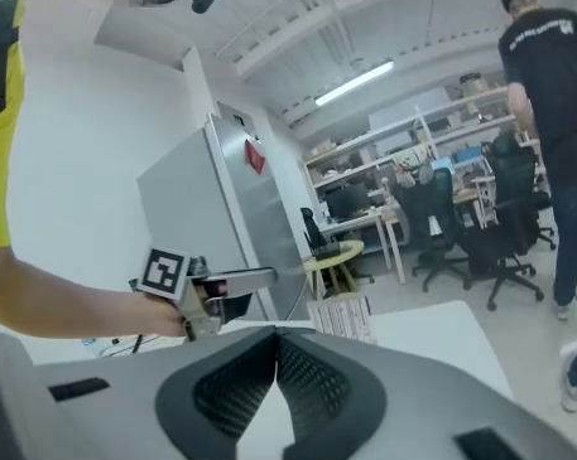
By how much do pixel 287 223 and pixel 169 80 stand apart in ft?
5.360

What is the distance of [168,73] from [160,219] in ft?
4.872

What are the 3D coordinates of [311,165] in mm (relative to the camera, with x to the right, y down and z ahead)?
(413, -1153, 3313)

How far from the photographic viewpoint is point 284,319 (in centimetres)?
69.2

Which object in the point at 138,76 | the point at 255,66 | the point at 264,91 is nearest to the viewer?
the point at 138,76

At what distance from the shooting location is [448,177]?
4.242 ft

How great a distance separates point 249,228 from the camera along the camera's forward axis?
65.0 cm

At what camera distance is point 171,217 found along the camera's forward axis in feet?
2.480

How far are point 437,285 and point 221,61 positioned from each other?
125.89 inches

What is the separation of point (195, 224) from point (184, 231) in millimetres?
72

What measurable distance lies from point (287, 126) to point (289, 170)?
1.285m

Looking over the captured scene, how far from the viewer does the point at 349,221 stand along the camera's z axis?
258.3cm

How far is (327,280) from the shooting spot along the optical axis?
2.315 metres

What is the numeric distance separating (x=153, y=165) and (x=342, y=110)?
138.95 inches

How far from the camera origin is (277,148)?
6.971 feet

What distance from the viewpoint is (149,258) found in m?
0.211

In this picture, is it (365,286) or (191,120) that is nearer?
(191,120)

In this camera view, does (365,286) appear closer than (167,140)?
No

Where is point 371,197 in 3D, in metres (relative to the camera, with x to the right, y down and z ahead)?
(1.398, -0.549, 3.056)

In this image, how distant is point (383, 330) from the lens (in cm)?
35.9

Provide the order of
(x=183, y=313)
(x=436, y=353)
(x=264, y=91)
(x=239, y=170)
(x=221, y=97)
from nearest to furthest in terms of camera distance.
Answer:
1. (x=183, y=313)
2. (x=436, y=353)
3. (x=239, y=170)
4. (x=221, y=97)
5. (x=264, y=91)

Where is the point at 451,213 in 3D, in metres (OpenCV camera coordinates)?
(1.417, -0.143, 1.389)

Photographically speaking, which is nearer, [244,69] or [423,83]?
[244,69]
